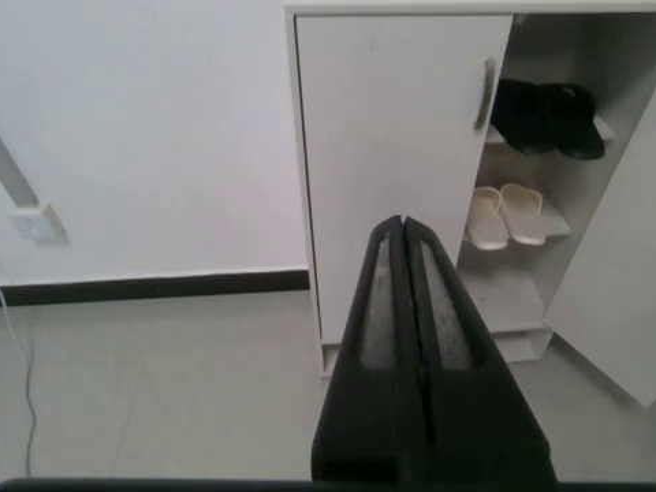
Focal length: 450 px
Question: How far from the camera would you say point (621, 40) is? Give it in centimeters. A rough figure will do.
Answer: ~61 cm

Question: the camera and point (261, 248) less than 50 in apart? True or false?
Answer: true

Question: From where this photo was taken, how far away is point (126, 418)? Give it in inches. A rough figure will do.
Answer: ~36 in

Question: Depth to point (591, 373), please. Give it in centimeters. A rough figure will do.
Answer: ~93 cm

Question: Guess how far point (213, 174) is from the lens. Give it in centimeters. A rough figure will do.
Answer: ~88 cm

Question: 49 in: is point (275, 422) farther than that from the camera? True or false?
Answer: false

